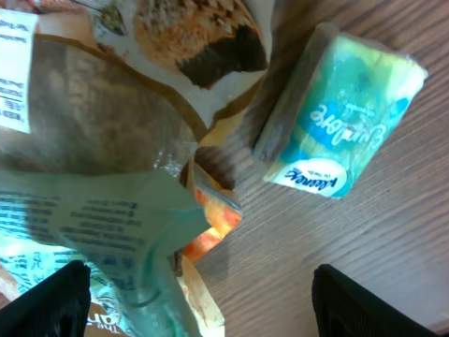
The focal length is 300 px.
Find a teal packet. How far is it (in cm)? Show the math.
Position in the image: (355, 83)
Edge pixels: (300, 189), (376, 43)
Size in the image = √((376 - 300)² + (189 - 43)²) = 165 px
Physical size ≈ 7.2 cm
Distance = focal length × physical size / size in the image = 300 × 7.2 / 165 = 13.1 cm
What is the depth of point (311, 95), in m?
0.129
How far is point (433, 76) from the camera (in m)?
0.154
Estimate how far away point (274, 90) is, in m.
0.155
